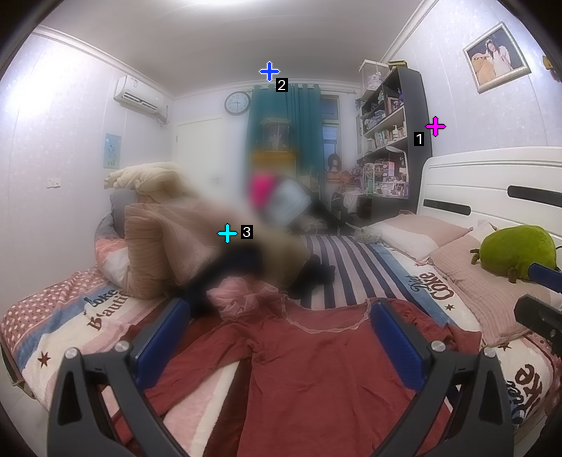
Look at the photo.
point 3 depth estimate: 25.5 inches
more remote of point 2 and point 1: Point 2
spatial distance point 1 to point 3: 71.7 inches
